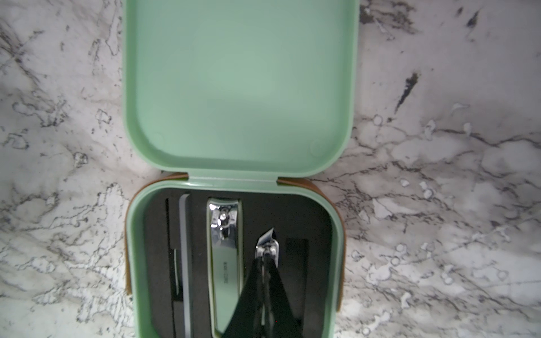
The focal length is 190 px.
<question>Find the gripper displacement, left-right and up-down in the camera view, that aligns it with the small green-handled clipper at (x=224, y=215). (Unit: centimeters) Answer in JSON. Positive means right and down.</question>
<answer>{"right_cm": -2.0, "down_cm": -2.5}</answer>
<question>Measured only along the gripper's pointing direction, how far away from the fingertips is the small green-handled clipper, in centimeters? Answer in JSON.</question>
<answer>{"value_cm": 1.1}</answer>
